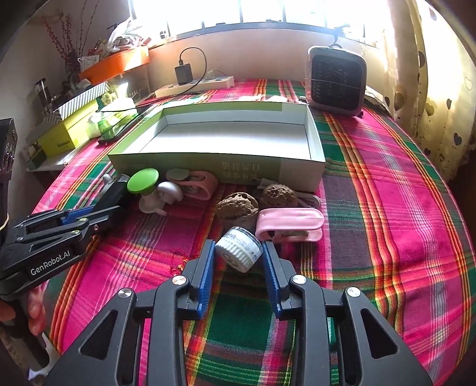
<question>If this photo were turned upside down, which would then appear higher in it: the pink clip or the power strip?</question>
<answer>The pink clip</answer>
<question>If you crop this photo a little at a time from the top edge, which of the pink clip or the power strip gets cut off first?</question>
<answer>The power strip</answer>
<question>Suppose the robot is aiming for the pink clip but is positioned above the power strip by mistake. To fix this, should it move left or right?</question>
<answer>Right</answer>
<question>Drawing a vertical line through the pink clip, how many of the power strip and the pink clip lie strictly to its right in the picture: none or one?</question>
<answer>None</answer>
